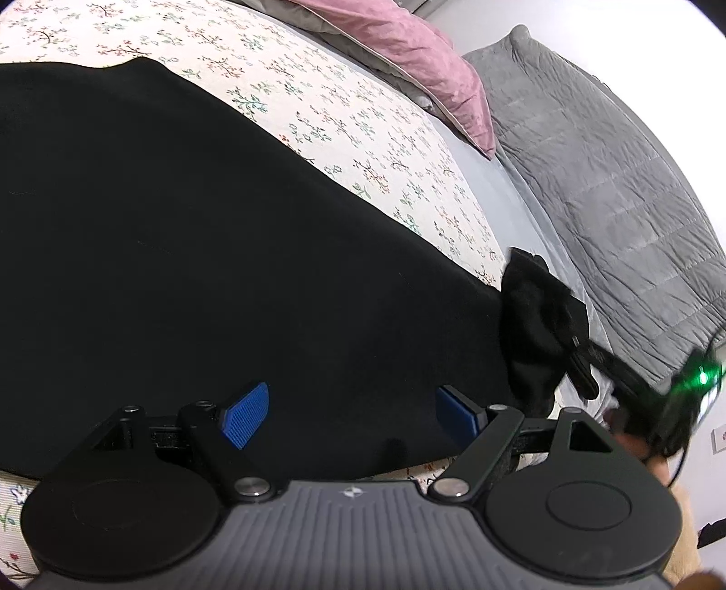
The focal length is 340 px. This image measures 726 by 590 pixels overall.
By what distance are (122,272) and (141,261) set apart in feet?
0.04

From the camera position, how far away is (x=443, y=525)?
4.8 centimetres

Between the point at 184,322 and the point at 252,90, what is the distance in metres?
0.27

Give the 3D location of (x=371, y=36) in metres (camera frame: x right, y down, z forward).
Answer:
(0.036, -0.601, 0.555)

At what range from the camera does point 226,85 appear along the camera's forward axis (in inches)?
9.71

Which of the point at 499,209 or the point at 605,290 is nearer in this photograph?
the point at 499,209

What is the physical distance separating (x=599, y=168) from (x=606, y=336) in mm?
627

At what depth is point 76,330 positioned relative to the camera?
9.6cm

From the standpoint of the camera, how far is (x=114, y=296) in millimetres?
112

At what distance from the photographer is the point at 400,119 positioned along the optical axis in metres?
0.55

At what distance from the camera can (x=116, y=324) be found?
0.11 metres

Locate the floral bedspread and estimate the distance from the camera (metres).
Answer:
[317, 91], 0.370 metres

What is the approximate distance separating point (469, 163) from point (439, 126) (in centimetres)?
12.7

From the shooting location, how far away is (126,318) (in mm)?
113

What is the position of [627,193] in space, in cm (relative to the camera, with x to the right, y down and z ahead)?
(97.4, -41.9, 84.8)

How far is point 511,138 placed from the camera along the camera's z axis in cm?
118.1

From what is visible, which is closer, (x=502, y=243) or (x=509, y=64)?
(x=502, y=243)

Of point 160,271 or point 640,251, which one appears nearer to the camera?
point 160,271
